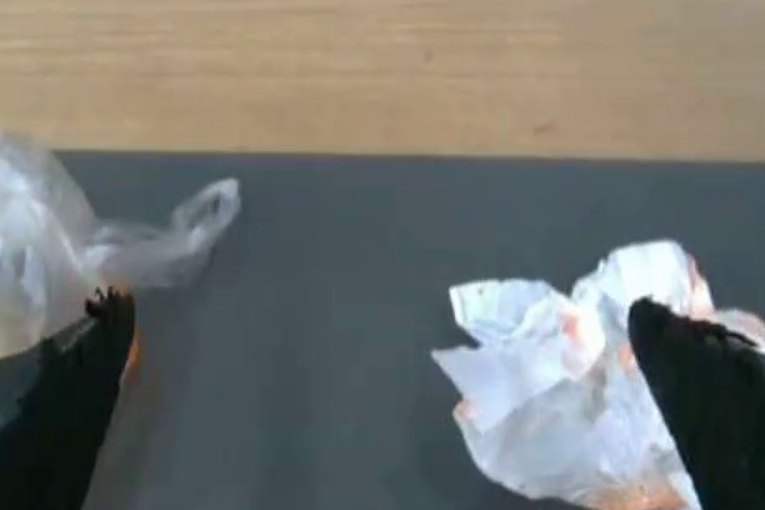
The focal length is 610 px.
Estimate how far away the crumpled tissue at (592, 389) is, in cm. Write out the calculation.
Actual span ≈ 7.7 cm
Edges: (562, 501), (633, 244)
Span in the image = sqrt((633 - 562)^2 + (501 - 244)^2) = 267 px
Distance = focal length * actual span / span in the image = 610 * 7.7 / 267 = 17.6 cm
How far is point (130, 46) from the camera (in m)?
0.290
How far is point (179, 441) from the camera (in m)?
0.180
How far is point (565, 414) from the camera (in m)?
0.164
